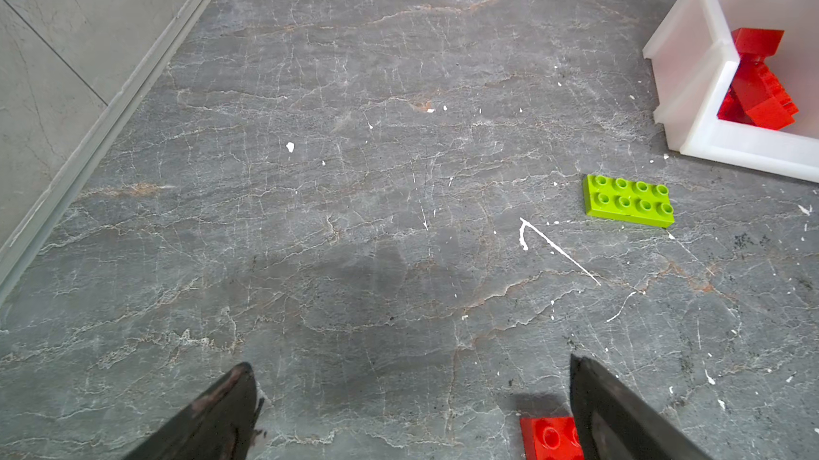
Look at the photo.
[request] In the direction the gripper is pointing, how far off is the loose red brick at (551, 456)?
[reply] The loose red brick at (551, 456) is 31 mm ahead.
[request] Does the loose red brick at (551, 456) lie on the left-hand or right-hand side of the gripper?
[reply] I'd say right.
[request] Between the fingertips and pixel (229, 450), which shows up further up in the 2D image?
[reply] The fingertips are further up in the 2D image.
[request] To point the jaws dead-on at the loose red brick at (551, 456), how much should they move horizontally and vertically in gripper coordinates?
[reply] To line the gripper up with the loose red brick at (551, 456) in its own frame, it should move 71 mm right and 97 mm down.
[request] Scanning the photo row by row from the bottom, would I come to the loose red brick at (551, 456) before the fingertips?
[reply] Yes.
